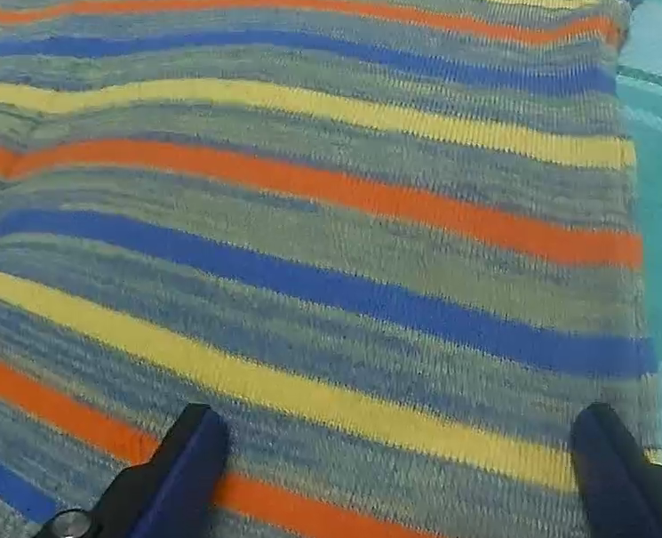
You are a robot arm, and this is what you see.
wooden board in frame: No.
the striped sweater @ x=299, y=208 camera range: 13.1 cm.
